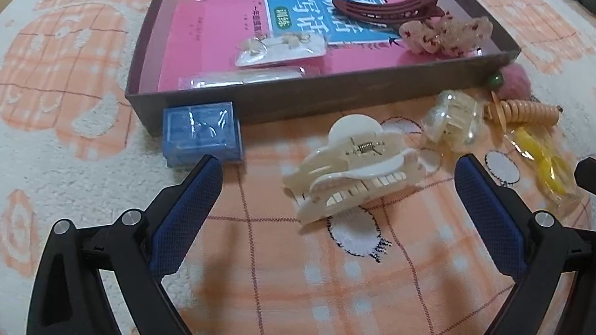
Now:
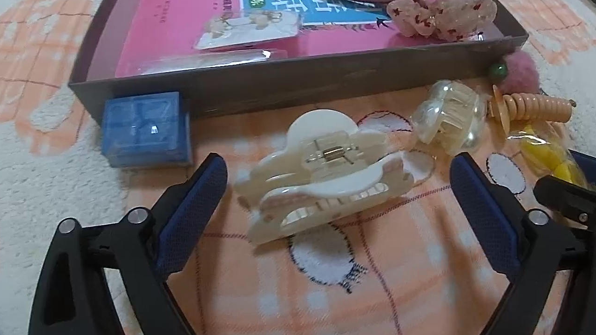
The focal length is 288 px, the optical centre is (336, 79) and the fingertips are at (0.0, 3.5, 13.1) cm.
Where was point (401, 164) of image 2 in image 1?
[416, 157]
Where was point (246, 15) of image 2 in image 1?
[276, 36]
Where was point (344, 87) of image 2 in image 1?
[365, 97]
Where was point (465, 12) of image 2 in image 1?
[465, 32]
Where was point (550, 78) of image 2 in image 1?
[542, 86]
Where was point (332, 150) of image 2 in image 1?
[365, 145]
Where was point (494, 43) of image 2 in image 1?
[490, 58]
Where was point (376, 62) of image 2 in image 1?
[391, 77]
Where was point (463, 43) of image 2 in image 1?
[464, 59]
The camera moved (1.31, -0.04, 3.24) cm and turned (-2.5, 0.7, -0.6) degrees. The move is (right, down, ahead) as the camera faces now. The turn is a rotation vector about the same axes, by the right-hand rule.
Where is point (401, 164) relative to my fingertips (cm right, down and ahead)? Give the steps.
Same point in image 1: (416, 157)
Lens distortion: small
Corrected for the turn = (416, 157) rotated by (2.5, -0.7, 0.6) degrees = (411, 144)
Parallax in y = 144 - 164 = -20 px
Pixels from centre = 144 - 79 = 65 px
Depth = (focal length * move down - pixels from centre * move ahead) / parallax = (288 * (-0.04) - 65 * 3.24) / (-20) = (-11.52 - 210.6) / (-20) = -222.12 / (-20) = 11.1 cm
Right of the camera: about 2.6 cm
Down from the camera: about 3.4 cm
Offset = (right, down, depth) - fingertips = (2.6, 3.4, 11.1) - (0.0, 3.5, 13.1) = (2.6, -0.1, -2.0) cm
Would the fingertips close on that exact spot? maybe
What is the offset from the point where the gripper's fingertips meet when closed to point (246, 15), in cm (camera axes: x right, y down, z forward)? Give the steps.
Same point in image 1: (276, 36)
Lens distortion: too large to triangulate
Estimated depth: about 18.4 cm
Right of the camera: about -6.1 cm
Down from the camera: about -4.3 cm
Offset = (right, down, depth) - fingertips = (-6.1, -4.3, 18.4) - (0.0, 3.5, 13.1) = (-6.1, -7.8, 5.3) cm
Would the fingertips close on that exact spot? no
